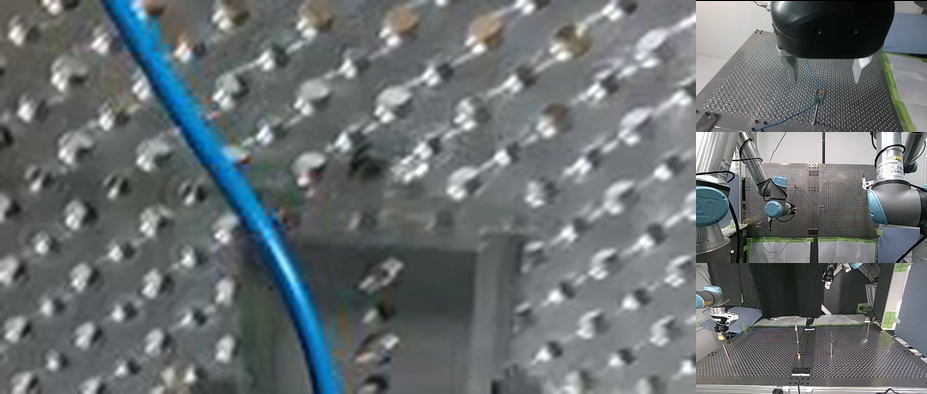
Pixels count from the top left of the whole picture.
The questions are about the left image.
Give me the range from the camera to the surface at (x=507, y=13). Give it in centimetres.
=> 26.9 centimetres
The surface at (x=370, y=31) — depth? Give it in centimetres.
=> 27.2 centimetres
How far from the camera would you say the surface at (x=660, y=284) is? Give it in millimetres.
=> 301 millimetres
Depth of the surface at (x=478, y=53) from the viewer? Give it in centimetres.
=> 27.4 centimetres
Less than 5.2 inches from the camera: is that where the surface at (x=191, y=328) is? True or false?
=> false
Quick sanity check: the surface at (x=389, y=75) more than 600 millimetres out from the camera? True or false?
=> false
